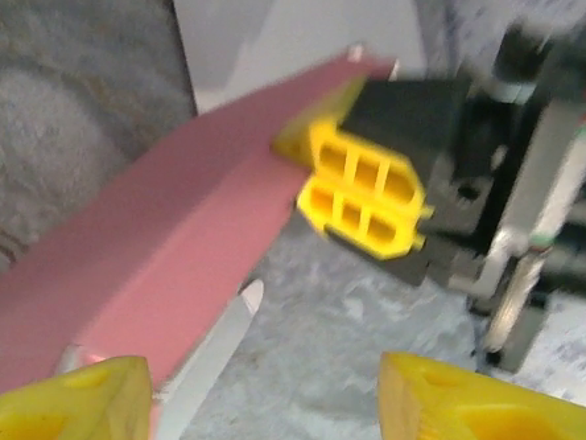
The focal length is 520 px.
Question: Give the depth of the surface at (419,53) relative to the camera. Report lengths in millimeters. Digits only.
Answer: 605

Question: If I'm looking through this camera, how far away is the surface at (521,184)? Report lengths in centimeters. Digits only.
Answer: 13.6

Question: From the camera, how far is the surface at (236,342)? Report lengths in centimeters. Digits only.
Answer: 40.7

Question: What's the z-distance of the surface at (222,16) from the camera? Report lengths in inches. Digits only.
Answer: 15.6

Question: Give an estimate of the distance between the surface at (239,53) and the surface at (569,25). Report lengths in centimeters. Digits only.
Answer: 46.4

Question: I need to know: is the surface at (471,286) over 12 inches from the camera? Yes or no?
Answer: No

